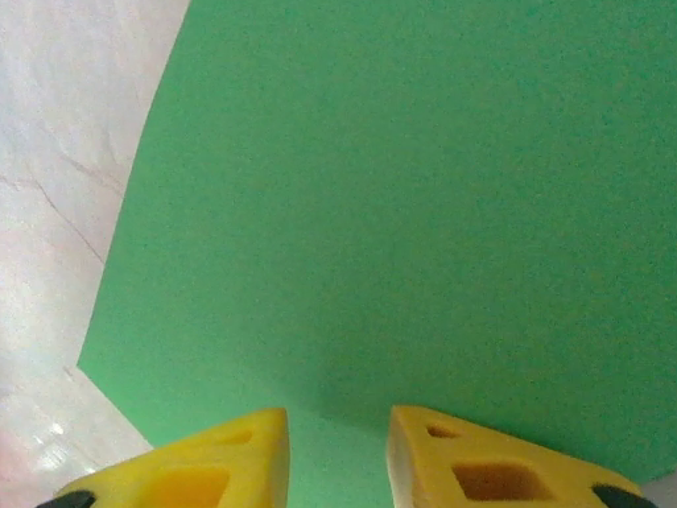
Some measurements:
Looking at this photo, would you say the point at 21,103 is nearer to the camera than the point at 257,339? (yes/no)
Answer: No
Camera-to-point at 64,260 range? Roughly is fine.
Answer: Approx. 14 centimetres
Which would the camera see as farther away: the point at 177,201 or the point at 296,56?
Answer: The point at 177,201
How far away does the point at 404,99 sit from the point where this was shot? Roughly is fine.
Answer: Approx. 7 centimetres
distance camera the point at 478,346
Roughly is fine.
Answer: Approx. 8 centimetres
